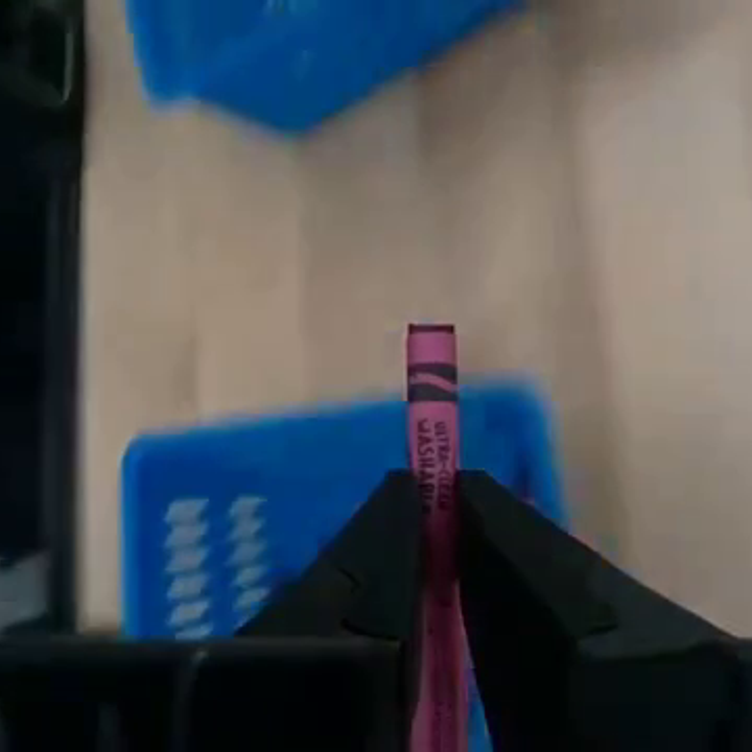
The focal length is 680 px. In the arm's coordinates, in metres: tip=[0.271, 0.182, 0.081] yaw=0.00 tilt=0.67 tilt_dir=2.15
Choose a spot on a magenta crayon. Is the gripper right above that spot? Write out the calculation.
Magenta crayon: pixel (429, 408)
Going straight down, the gripper lands at: (545, 501)
Gap right in the image ≈ 0.002 m
Gap up in the image ≈ 0.012 m
Image right, in the arm's axes = (cos(yaw), sin(yaw)) = (cos(0.00), sin(0.00)) = (1.000, 0.000)
Image up, in the arm's axes = (-sin(yaw), cos(yaw)) = (0.000, 1.000)
Move = gap right × image right + gap up × image up = 0.002 × (1.000, 0.000) + 0.012 × (0.000, 1.000) = (0.002, 0.012) m
Goal = tip + move = (0.271, 0.182) + (0.002, 0.012) = (0.273, 0.194) m
Distance to move = √(0.002² + 0.012²) = 0.012 m
Lined up (within 0.02 m)? 0.012 < 0.02, so yes
